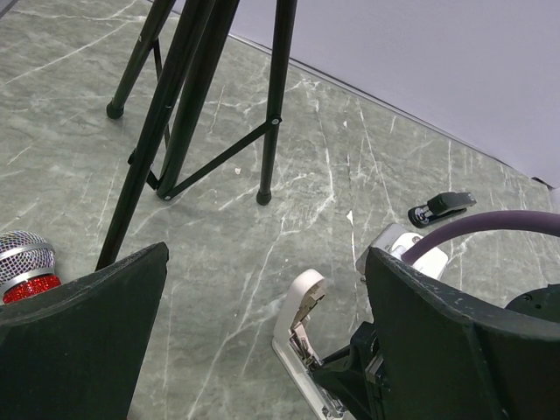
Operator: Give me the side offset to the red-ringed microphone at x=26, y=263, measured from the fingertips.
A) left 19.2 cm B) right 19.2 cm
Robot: A
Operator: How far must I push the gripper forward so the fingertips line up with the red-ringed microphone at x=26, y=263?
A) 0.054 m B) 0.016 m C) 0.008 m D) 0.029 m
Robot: A
